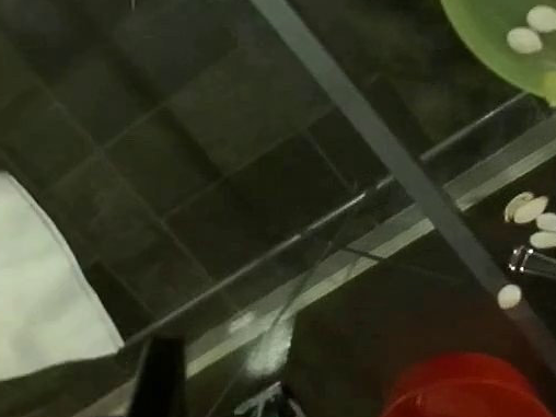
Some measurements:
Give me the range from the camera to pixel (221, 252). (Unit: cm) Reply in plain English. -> From where the picture was taken, pixel (221, 252) is about 53.8 cm away.
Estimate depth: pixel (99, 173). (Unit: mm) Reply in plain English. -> Measured from the camera, pixel (99, 173) is 522 mm away.
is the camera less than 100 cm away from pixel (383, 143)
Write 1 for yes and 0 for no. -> 1
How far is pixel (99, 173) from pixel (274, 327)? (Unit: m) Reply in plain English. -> Going straight from pixel (99, 173) to pixel (274, 327) covers 0.161 m.
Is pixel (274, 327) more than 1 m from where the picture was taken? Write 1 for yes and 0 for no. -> 0
